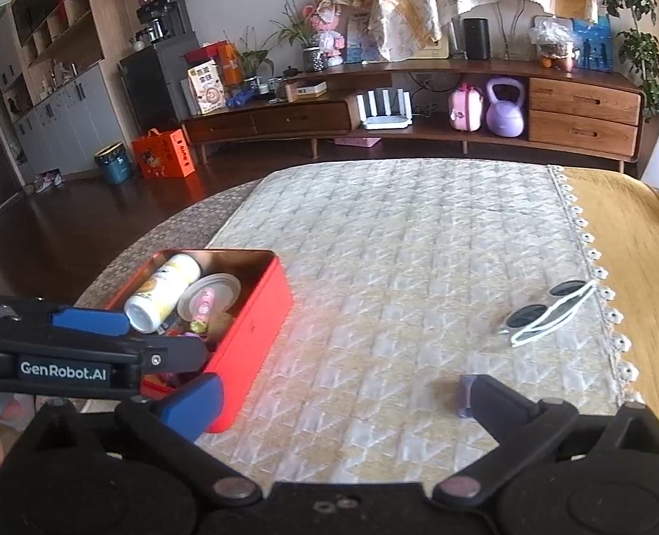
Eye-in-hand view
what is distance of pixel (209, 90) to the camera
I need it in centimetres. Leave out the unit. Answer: 210.4
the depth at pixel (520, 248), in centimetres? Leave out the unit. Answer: 41.2
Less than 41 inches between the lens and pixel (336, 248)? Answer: Yes
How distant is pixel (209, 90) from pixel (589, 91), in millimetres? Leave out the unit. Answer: 2041
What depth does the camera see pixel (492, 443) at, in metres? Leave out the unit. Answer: 0.244
